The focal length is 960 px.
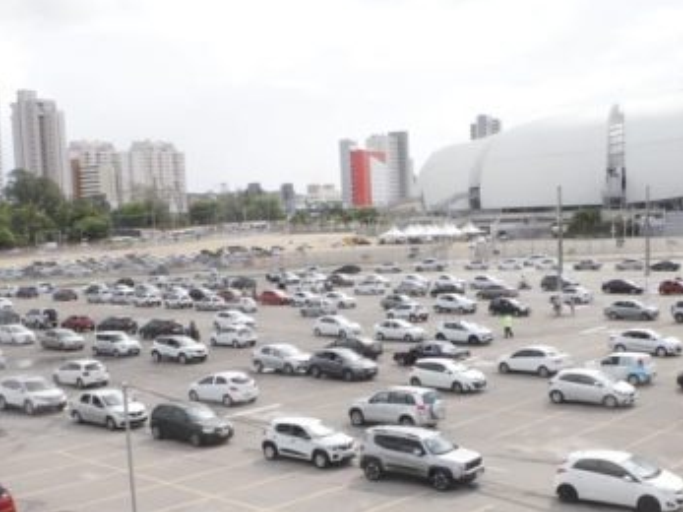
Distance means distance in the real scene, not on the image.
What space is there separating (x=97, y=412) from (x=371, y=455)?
13.9 m

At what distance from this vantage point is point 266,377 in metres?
45.4

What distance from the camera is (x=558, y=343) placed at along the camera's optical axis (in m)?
51.1

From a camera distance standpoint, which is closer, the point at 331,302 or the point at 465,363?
the point at 465,363

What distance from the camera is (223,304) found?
252 ft

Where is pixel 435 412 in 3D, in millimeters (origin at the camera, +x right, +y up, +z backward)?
(3241, -5383, -32585)

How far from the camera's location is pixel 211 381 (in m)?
39.1

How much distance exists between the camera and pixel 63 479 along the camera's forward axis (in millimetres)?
27808

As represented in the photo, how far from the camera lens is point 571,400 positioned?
117ft

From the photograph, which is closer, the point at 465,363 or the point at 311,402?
the point at 311,402

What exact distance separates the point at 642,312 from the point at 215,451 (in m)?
34.4

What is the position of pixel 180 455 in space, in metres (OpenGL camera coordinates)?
(-5.10, -6.35, -30.22)

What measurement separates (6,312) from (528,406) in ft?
160

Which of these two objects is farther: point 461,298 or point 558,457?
point 461,298

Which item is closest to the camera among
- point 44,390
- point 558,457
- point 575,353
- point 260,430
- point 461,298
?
point 558,457

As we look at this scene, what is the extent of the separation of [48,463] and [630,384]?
21.8 metres

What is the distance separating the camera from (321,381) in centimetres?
4392

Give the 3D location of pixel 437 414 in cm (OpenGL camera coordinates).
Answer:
(332, -547, -3267)

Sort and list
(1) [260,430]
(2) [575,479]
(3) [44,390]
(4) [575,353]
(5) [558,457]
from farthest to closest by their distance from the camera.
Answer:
(4) [575,353] → (3) [44,390] → (1) [260,430] → (5) [558,457] → (2) [575,479]

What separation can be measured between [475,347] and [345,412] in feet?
51.7

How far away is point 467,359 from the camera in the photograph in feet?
155

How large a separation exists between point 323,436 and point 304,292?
5186 centimetres

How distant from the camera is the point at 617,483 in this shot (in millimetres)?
21975
